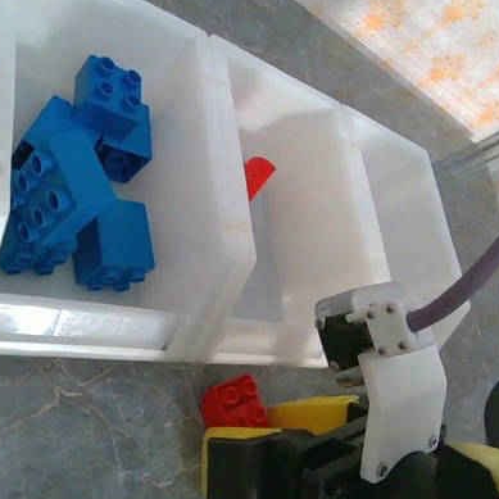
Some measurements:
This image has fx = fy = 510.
### Does the small blue plastic brick at (105, 90) measure wider than 2 cm across? Return a boolean.
true

### Estimate the real-world distance between the small red plastic brick at (231, 404) and the small blue plastic brick at (105, 90). Give it in centimetres. Number only.
18.5

